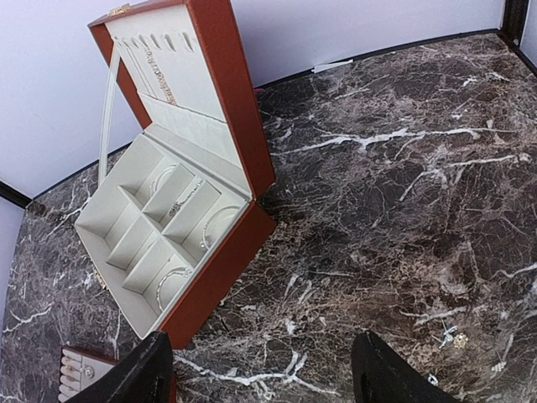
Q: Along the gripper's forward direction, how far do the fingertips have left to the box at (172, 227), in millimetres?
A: 205
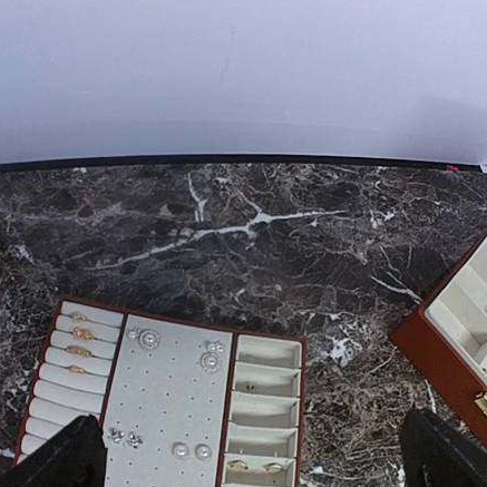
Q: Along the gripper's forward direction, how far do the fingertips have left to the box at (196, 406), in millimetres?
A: 129
